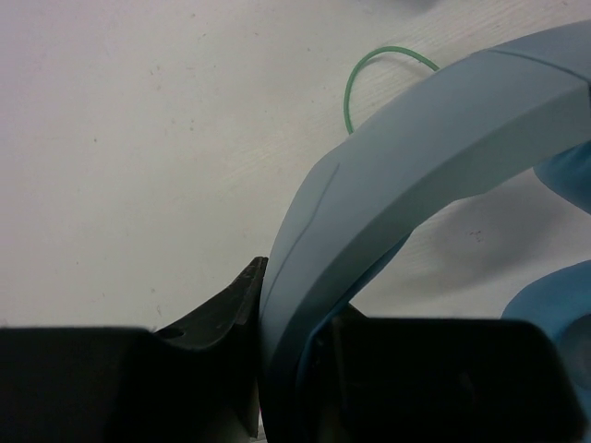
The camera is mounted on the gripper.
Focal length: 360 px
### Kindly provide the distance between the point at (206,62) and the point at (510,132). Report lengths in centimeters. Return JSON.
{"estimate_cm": 28.7}

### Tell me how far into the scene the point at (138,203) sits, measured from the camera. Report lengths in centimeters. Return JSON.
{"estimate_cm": 34.2}

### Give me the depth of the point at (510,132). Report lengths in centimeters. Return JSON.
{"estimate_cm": 6.1}

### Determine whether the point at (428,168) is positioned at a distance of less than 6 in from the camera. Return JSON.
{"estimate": true}

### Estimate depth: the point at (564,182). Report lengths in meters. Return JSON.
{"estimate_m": 0.106}

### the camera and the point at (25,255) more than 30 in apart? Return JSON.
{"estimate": false}

